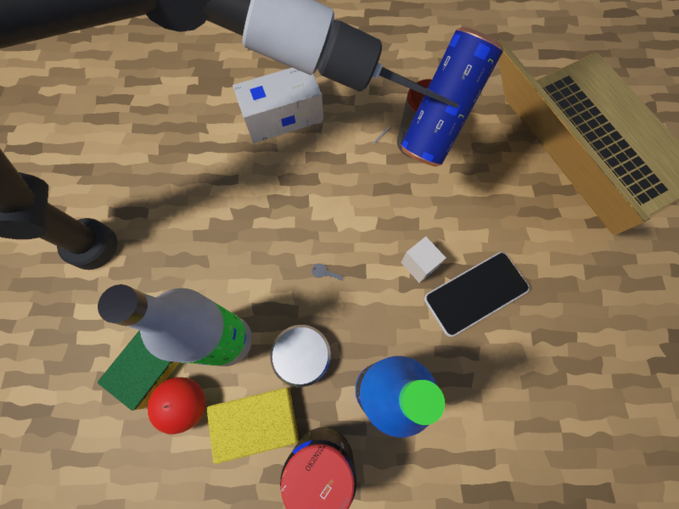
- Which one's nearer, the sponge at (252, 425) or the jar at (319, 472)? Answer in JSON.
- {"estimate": "jar"}
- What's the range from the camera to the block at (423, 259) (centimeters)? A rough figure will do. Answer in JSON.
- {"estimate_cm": 57}
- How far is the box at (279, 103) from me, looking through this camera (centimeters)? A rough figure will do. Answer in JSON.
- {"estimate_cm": 63}
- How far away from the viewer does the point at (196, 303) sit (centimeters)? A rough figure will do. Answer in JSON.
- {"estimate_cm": 40}
